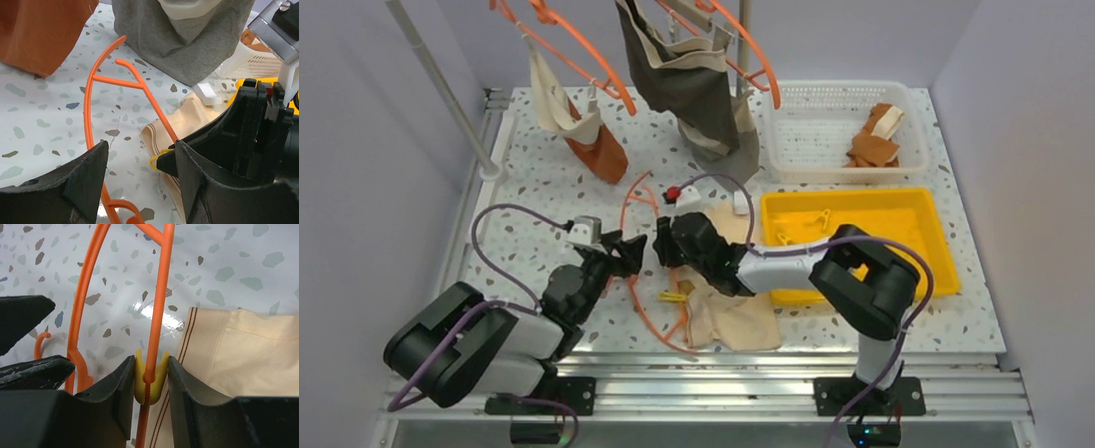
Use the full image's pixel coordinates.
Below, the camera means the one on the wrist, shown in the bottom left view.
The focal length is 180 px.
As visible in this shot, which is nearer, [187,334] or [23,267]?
[187,334]

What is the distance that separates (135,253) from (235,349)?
0.155m

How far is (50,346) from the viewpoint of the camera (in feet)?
0.762

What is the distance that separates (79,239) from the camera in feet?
0.800

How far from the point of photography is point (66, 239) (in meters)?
0.251

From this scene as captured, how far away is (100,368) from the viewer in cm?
20.8

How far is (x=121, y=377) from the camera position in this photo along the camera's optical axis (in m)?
0.097

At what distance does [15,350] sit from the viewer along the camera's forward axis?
247mm

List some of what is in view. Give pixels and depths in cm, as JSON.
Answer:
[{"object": "clip", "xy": [150, 382], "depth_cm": 12.2}]

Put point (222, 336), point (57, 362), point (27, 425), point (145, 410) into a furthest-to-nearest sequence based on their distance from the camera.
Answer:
point (222, 336), point (145, 410), point (57, 362), point (27, 425)

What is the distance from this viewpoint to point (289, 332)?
162mm

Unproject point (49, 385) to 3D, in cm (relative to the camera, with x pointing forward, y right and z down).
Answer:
(9.2, -5.2, 2.4)

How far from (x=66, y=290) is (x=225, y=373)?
0.706 feet

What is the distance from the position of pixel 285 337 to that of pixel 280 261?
0.241 ft

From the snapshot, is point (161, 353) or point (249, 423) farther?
point (161, 353)

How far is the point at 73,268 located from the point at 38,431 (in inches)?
9.93

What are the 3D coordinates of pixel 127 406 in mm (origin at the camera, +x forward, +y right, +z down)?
(89, -12, 33)

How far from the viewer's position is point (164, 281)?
11.4cm
